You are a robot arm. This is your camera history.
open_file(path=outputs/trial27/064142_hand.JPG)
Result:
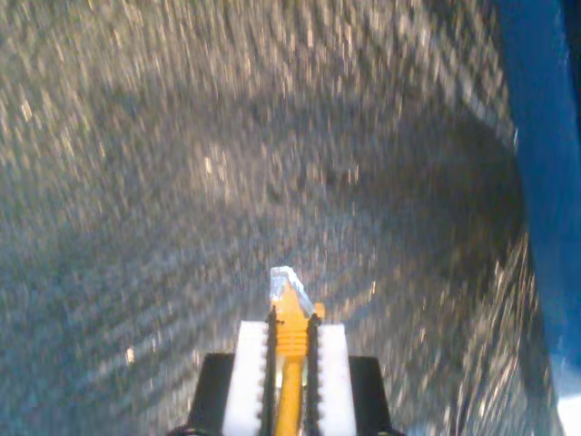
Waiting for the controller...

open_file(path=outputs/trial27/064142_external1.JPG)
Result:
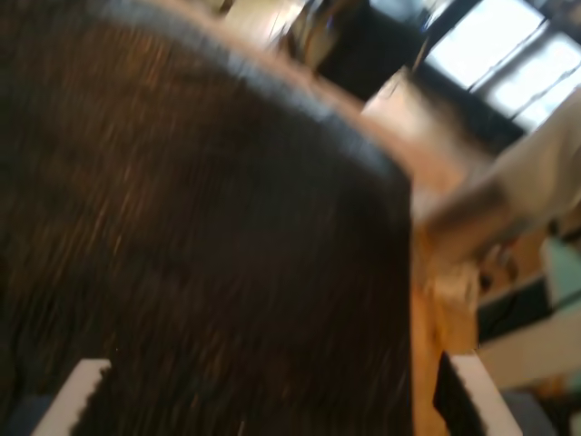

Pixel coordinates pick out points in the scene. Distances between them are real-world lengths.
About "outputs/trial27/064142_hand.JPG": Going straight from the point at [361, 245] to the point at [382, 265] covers 2.1 cm.
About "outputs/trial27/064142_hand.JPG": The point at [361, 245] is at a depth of 37.2 cm.
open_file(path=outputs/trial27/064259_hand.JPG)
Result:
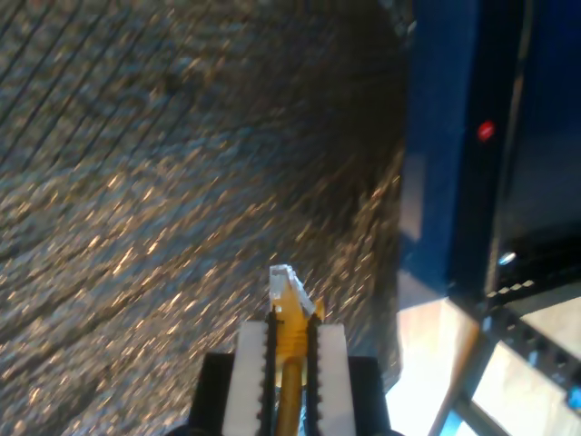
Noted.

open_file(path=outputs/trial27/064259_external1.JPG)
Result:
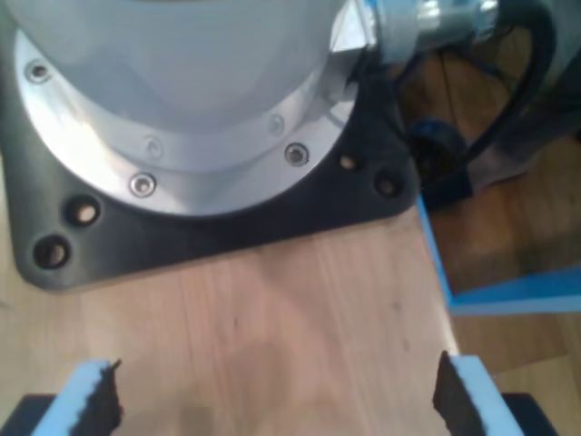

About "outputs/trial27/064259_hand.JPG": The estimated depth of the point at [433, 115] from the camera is 40.6 cm.
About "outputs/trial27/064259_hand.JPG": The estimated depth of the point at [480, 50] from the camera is 39.6 cm.
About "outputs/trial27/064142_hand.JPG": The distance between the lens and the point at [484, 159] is 38.8 cm.
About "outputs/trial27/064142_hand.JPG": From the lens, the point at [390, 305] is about 37.8 cm away.
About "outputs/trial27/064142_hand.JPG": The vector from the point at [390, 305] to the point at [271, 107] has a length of 15.4 cm.
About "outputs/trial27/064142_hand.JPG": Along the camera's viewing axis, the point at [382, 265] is 37.6 cm out.
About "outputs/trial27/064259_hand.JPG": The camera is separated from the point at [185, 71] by 26.7 cm.
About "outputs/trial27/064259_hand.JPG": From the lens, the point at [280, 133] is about 31.0 cm away.
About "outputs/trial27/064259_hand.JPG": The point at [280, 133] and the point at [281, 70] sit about 3.5 cm from each other.
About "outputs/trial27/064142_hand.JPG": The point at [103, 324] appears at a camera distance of 33.6 cm.
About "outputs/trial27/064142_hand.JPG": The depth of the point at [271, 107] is 35.2 cm.
